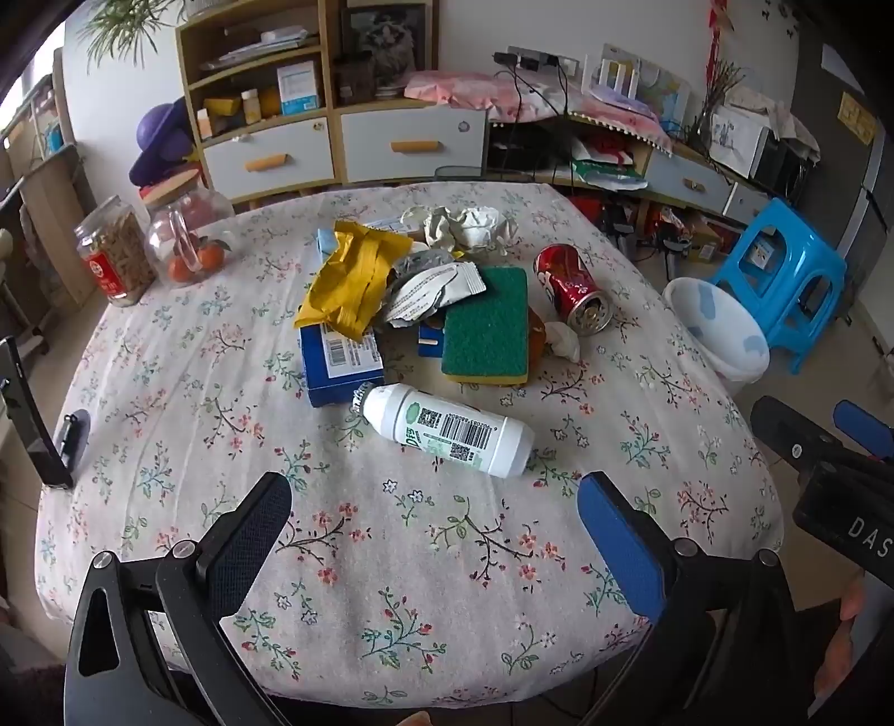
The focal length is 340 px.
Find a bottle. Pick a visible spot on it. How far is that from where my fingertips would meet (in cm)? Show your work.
Where the fingertips would meet: pixel (436, 465), depth ≈ 13.1 cm
Bottle: pixel (447, 426), depth ≈ 19.9 cm
Ahead = object depth - fingertip depth = 19.9 - 13.1 = 6.8 cm
Right of the fingertips ≈ 0.6 cm
Down from the fingertips ≈ -0.5 cm
Total distance = √(ahead² + right² + down²) = √(6.8² + 0.6² + (-0.5)²) = 6.8 cm
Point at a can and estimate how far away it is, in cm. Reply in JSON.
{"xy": [572, 287], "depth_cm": 27.1}
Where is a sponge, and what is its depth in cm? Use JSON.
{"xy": [486, 329], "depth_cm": 23.2}
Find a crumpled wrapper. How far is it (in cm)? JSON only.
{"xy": [351, 278], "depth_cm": 26.1}
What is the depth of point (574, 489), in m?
0.208
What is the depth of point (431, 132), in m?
0.702
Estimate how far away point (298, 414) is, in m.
0.235
